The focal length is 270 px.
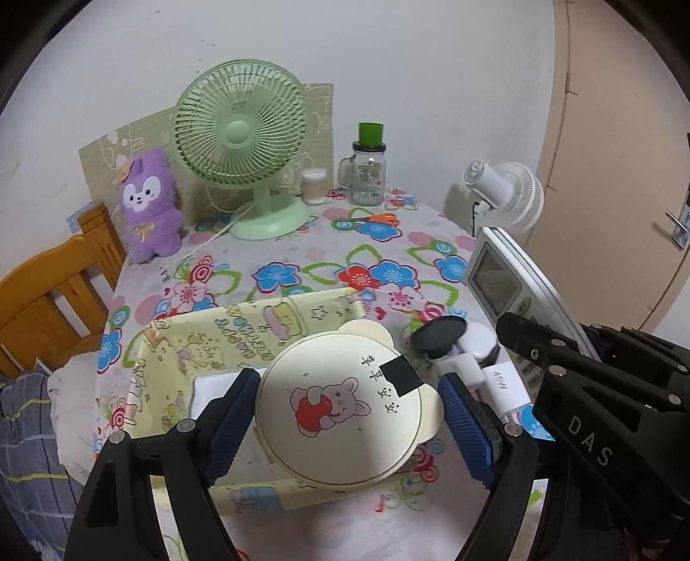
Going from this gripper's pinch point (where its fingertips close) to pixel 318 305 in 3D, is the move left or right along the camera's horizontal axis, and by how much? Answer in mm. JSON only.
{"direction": "left", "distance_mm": 24}

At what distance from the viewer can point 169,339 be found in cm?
20.5

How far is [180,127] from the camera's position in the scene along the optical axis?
10.40 inches

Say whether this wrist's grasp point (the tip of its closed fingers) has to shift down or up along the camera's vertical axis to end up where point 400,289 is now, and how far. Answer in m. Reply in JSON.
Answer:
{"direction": "up", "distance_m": 0.052}

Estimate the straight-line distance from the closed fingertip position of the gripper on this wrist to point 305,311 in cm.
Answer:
10.4

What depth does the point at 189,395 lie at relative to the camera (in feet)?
0.730

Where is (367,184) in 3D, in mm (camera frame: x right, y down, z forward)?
(42, -249, 529)

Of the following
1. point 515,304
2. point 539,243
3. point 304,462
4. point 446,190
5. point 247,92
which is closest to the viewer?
point 304,462

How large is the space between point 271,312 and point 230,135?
0.862 feet

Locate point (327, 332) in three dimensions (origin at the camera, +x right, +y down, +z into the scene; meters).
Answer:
(-0.010, 0.015, 0.125)

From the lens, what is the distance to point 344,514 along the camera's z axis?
0.562 ft

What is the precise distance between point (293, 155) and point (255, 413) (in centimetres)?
38.7

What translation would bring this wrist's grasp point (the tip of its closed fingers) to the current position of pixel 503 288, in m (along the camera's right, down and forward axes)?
(0.089, -0.042, 0.002)

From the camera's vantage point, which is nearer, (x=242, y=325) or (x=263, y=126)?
(x=242, y=325)

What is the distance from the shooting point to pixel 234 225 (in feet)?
1.555

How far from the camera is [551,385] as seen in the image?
62 millimetres

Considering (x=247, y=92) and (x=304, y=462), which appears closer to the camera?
(x=304, y=462)

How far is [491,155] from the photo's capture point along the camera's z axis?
79.6 centimetres

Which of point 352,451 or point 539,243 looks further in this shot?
point 539,243

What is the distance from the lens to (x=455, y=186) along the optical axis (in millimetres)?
834

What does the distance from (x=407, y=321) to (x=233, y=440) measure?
0.898ft

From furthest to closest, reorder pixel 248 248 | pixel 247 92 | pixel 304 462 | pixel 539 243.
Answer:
1. pixel 539 243
2. pixel 248 248
3. pixel 247 92
4. pixel 304 462

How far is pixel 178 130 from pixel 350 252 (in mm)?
345

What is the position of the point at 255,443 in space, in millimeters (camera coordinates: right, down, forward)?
(-83, 128, 204)

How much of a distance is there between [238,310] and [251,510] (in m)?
0.154

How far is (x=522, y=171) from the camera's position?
0.640 m

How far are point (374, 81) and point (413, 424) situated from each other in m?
0.707
